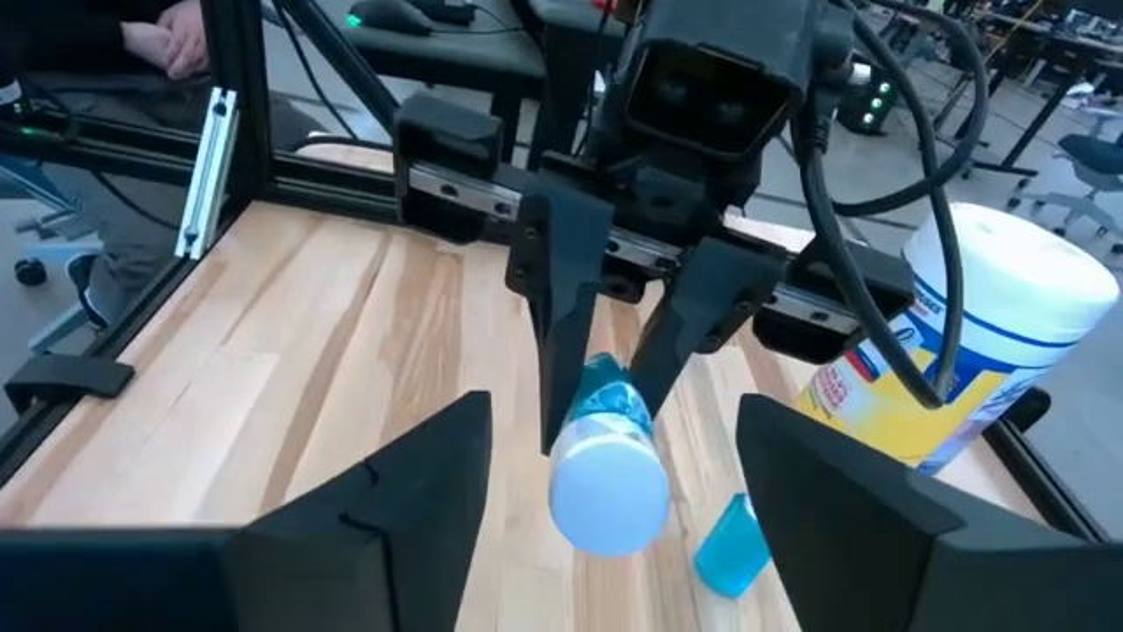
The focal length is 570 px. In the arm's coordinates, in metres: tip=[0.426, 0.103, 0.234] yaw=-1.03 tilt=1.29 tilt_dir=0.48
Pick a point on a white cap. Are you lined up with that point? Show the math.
White cap: at (609, 485)
Where the gripper would land if it went straight down: (613, 424)
Gap right in the picture ≈ 0.001 m
Gap up in the picture ≈ -0.011 m
Picture right, in the arm's axes = (cos(yaw), sin(yaw)) = (cos(-1.03), sin(-1.03)) = (0.515, -0.857)
Picture up, in the arm's axes = (-sin(yaw), cos(yaw)) = (0.857, 0.515)
Move = gap right · picture right + gap up · picture up = 0.001 · (0.515, -0.857) + (-0.011) · (0.857, 0.515) = (-0.009, -0.007) m
Goal = tip + move = (0.426, 0.103) + (-0.009, -0.007) = (0.417, 0.096) m
Distance to move = √((-0.009)² + (-0.007)²) = 0.011 m
Lined up (within 0.02 m)? 0.011 < 0.02, so yes
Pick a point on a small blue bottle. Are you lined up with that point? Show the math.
Small blue bottle: at (730, 559)
Where the gripper would land if it went straight down: (613, 424)
Gap right in the picture ≈ 0.138 m
Gap up in the picture ≈ 0.110 m (as if seen from straight overhead; perspective puts the point's pixel below the landing spot)
Picture right, in the arm's axes = (cos(yaw), sin(yaw)) = (cos(-1.03), sin(-1.03)) = (0.515, -0.857)
Picture up, in the arm's axes = (-sin(yaw), cos(yaw)) = (0.857, 0.515)
Move = gap right · picture right + gap up · picture up = 0.138 · (0.515, -0.857) + 0.110 · (0.857, 0.515) = (0.165, -0.062) m
Goal = tip + move = (0.426, 0.103) + (0.165, -0.062) = (0.591, 0.041) m
Distance to move = √(0.165² + (-0.062)²) = 0.176 m
Lined up (within 0.02 m)? 0.176 ≥ 0.02, so no
